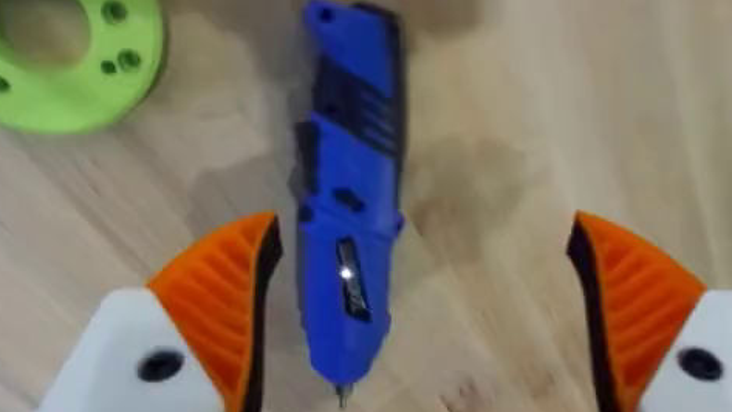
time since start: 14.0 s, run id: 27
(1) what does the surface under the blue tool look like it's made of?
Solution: wood
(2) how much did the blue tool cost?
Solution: can't tell from the photo
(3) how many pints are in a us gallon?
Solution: 8 pints
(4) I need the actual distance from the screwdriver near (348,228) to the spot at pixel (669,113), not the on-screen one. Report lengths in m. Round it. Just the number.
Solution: 0.22
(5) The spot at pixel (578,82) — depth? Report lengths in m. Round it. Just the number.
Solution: 0.31
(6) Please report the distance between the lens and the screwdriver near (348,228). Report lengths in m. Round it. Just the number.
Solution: 0.23
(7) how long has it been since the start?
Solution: it's been 14.0 s since the start.
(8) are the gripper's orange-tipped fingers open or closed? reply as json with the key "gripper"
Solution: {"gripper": "open"}
